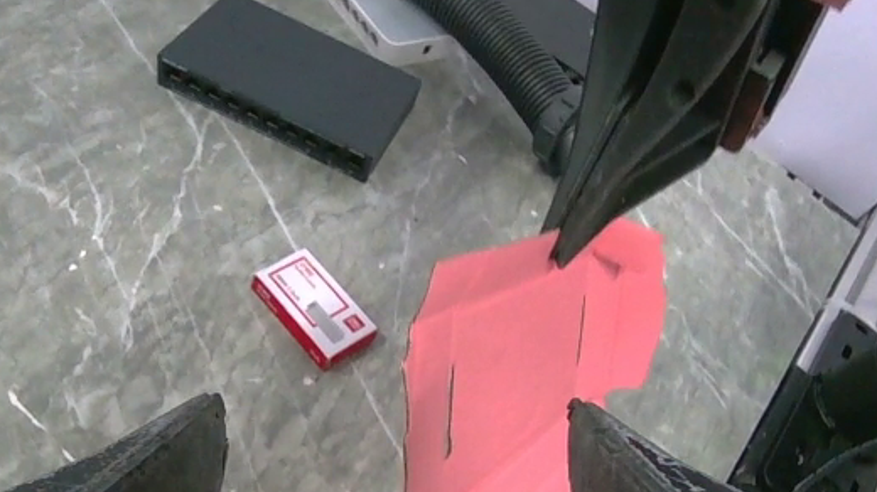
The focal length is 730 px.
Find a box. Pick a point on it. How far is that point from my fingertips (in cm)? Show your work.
Where the fingertips would meet: at (395, 412), depth: about 14.9 cm
Box: at (299, 292), depth: about 41.9 cm
Forward = object depth - fingertip depth = 41.9 - 14.9 = 27.0 cm
Right of the fingertips: about -6.6 cm
Down from the fingertips: about -3.7 cm
Distance = sqrt(forward^2 + right^2 + down^2) = sqrt(27.0^2 + (-6.6)^2 + (-3.7)^2) = 28.0 cm
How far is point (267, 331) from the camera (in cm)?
41.7
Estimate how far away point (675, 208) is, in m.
0.588
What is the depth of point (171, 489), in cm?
11.7
